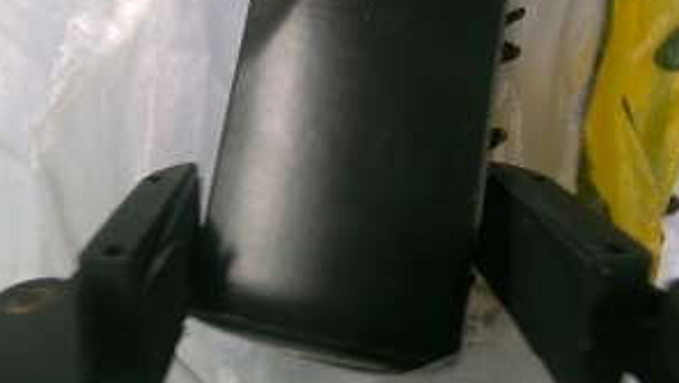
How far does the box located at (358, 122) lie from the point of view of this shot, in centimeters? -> 8.7 centimeters
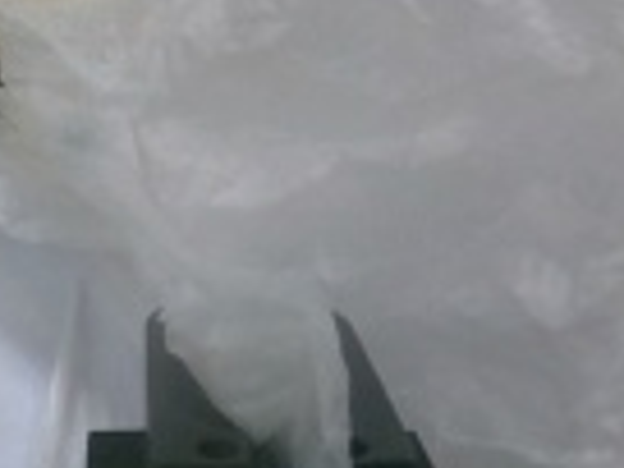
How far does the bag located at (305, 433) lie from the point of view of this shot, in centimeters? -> 8.7 centimeters
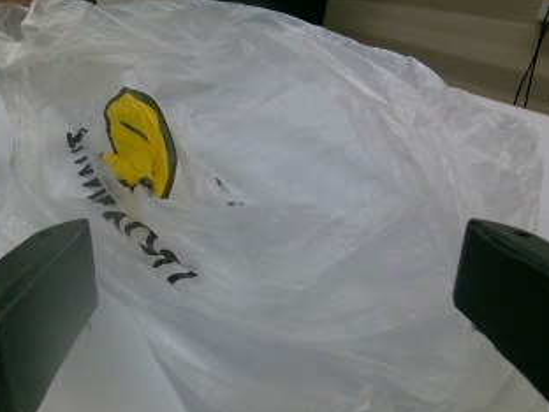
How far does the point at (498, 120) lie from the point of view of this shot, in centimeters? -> 19.4 centimeters
